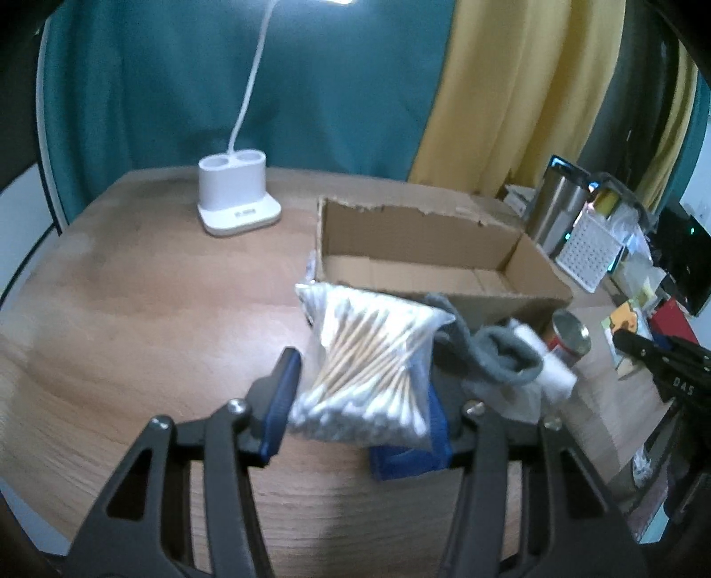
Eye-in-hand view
Q1. Are the camera and the spot at pixel x=418, y=98 less than 20 centimetres apart? Write 1 for yes and 0 for no.
A1. 0

Q2. From where this photo was taken, how far away is the spot at pixel x=586, y=332? Answer in a sentence.
A2. The distance between the camera and the spot at pixel x=586, y=332 comes out to 19.2 centimetres.

Q3. how far away is the spot at pixel x=431, y=184 from the camera in this shot
Answer in a sentence.
A3. The distance from the camera to the spot at pixel x=431, y=184 is 53.8 centimetres.

Q4. How far is the spot at pixel x=266, y=74 from me, looking through this camera? Answer in a sentence.
A4. From the viewpoint of this photo, the spot at pixel x=266, y=74 is 32.7 centimetres away.

Q5. Give me the range from the camera to the spot at pixel x=229, y=158. Answer in a sentence.
A5. Seen from the camera, the spot at pixel x=229, y=158 lies at a depth of 29.3 centimetres.

